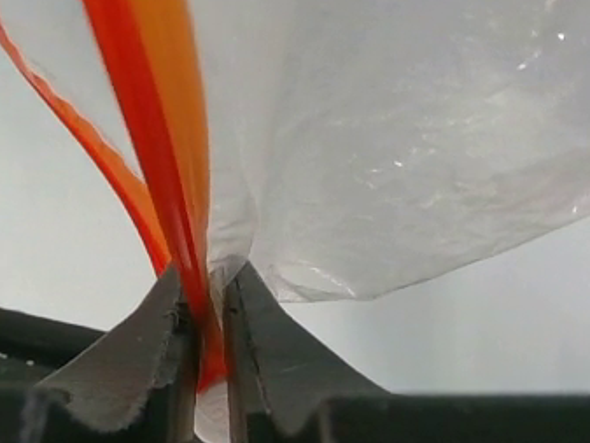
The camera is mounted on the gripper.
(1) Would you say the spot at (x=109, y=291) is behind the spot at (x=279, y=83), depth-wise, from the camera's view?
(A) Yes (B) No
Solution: (A) Yes
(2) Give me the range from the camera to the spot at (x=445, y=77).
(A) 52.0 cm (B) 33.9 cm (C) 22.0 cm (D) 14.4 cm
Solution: (B) 33.9 cm
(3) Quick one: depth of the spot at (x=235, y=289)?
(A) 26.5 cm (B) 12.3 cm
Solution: (B) 12.3 cm
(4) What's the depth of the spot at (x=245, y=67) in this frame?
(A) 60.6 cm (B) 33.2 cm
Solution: (B) 33.2 cm
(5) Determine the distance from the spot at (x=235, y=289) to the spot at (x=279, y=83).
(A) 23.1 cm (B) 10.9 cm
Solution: (A) 23.1 cm
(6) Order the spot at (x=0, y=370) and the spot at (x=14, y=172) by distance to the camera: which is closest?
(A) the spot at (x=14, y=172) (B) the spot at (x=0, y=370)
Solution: (A) the spot at (x=14, y=172)
